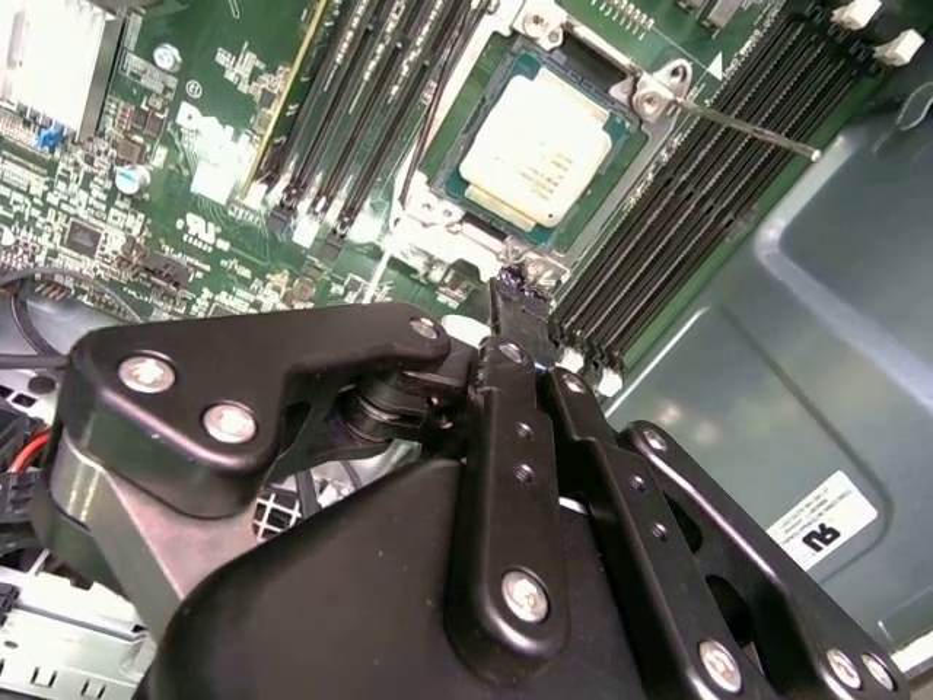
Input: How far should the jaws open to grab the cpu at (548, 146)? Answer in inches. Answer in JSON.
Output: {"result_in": 1.7}
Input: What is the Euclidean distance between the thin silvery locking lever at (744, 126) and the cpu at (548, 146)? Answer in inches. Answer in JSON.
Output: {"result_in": 2.5}
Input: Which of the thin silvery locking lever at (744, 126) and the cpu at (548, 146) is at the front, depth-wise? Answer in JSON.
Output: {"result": "thin silvery locking lever"}
